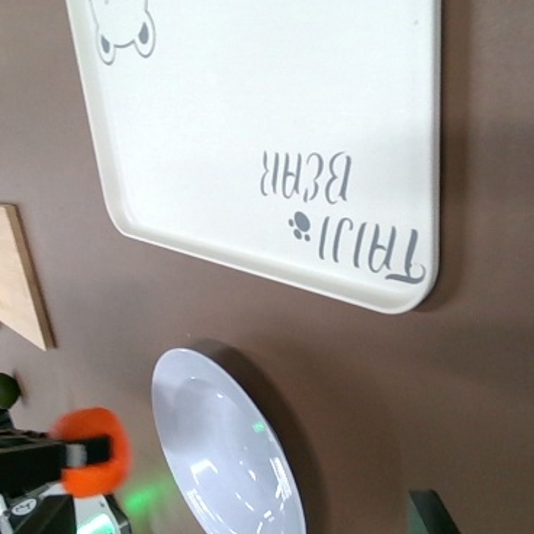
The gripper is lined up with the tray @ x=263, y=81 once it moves 0.2 centimeters to the right and 17.0 centimeters up.
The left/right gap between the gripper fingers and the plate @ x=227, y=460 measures 3.7 centimeters to the left.
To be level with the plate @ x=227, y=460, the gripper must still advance 35.3 centimeters.
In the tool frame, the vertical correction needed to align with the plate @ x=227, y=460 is 13.8 centimeters down.
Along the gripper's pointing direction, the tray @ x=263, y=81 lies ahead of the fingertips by 20.5 centimeters.
